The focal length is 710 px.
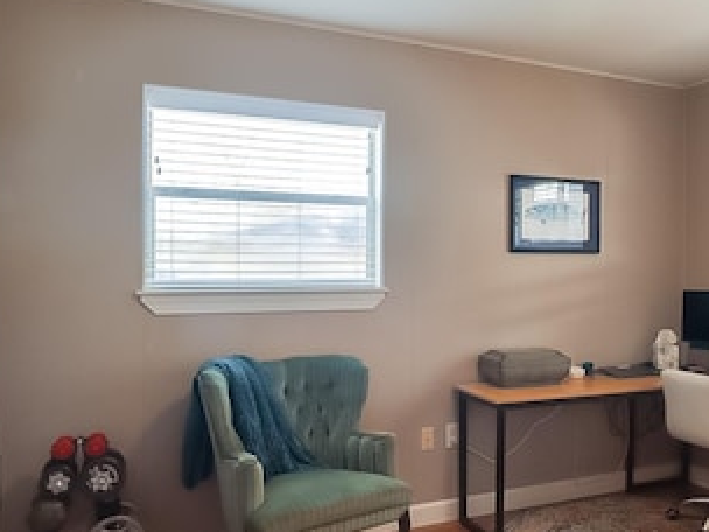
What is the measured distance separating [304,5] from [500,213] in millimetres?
1422

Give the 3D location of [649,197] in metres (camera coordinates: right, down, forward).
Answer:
(1.81, -0.43, 4.09)

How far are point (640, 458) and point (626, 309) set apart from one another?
92cm

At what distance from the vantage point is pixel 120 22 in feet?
10.7

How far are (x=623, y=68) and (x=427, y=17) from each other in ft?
4.43

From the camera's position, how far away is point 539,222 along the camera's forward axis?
3860 mm

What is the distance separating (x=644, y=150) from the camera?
4081mm

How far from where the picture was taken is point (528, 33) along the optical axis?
11.2 feet

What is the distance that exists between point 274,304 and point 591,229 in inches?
73.3

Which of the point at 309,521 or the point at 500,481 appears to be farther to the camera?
the point at 500,481

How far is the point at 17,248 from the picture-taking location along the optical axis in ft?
10.3

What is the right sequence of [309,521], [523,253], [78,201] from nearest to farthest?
[309,521] → [78,201] → [523,253]

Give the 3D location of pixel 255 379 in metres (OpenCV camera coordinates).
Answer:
(-0.39, 0.48, 3.10)

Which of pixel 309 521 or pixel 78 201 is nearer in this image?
pixel 309 521

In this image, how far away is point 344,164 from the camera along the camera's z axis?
3584 mm

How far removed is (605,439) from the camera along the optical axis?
3.97 metres

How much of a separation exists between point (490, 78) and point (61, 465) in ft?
8.79

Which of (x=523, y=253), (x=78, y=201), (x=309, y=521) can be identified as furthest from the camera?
(x=523, y=253)

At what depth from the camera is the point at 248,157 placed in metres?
3.46

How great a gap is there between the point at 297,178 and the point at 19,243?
116cm

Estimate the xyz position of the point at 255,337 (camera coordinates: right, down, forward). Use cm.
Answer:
(-43, 33, 340)

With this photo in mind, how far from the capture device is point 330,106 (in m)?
3.52
